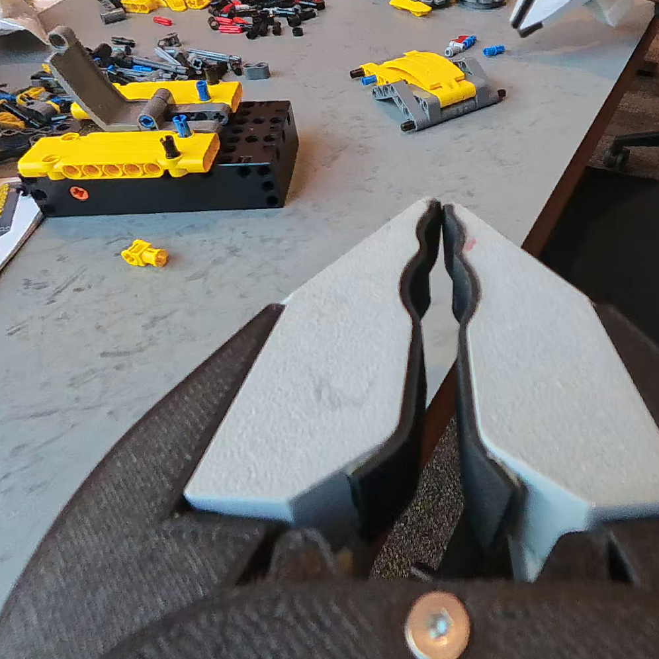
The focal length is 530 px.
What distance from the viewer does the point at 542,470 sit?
6.7 cm

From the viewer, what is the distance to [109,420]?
190mm

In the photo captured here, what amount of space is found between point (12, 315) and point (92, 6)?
352 millimetres

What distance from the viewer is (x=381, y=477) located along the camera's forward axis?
2.88 inches

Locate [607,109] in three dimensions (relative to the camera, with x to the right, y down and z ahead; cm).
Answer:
(16.6, -13.1, 27.7)

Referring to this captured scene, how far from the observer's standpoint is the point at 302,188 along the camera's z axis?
25.4 centimetres

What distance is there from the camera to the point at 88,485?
78 millimetres

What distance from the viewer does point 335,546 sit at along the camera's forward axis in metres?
0.077

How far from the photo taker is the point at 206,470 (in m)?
0.076

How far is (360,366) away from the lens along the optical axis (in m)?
0.086

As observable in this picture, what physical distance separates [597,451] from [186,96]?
0.828ft

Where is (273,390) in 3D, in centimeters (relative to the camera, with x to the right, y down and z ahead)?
(-0.7, 0.8, 8.4)

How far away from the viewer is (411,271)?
102 mm

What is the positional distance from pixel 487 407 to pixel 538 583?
2.6 cm

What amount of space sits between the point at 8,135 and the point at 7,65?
11.9 cm

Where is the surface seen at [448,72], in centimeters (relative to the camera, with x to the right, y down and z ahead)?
(6.7, -14.3, 27.3)
